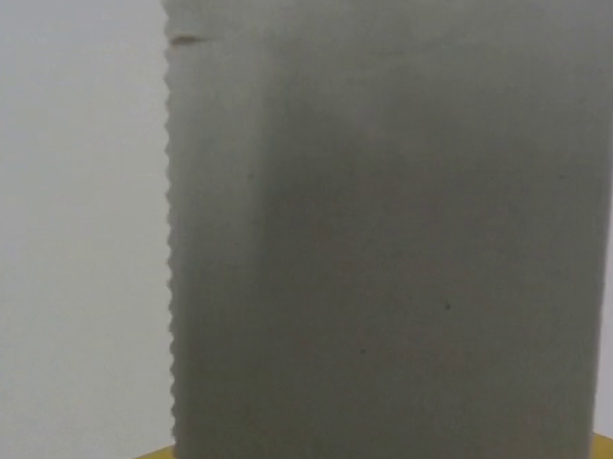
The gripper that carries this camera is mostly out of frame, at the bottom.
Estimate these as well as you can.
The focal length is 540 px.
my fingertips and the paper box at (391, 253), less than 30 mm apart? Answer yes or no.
No
